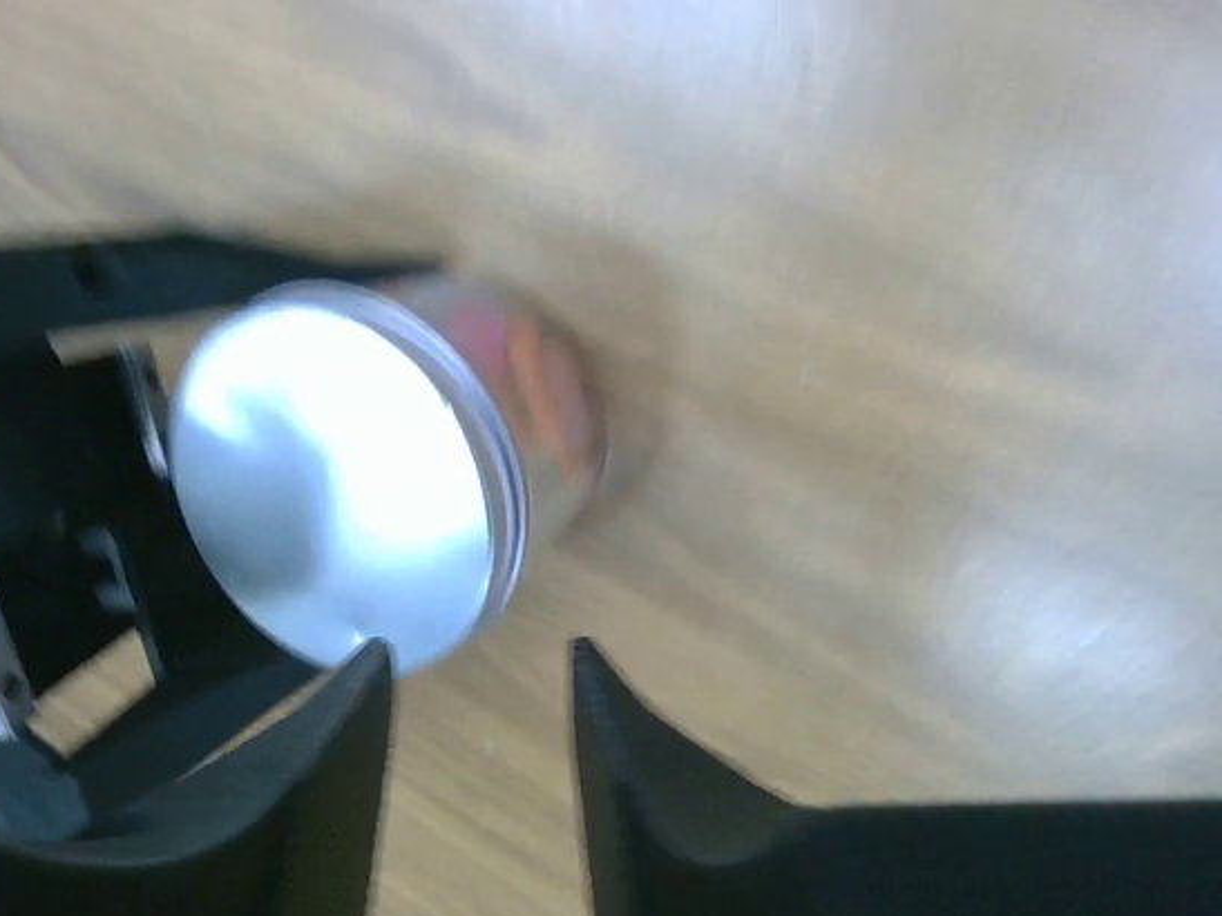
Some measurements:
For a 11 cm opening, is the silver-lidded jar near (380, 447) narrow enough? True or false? True.
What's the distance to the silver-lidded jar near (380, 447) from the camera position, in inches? Somewhere near 6.8 in.
